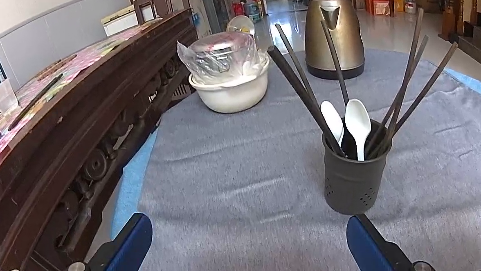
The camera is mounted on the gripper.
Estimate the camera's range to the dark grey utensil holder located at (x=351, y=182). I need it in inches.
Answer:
10
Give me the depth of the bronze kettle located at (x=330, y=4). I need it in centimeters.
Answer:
48
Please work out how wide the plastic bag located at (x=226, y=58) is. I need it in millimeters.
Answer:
148
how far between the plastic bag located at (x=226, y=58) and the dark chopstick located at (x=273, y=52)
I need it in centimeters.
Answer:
32
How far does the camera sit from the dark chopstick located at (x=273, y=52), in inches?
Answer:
6
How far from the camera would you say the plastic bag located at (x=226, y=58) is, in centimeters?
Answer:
46
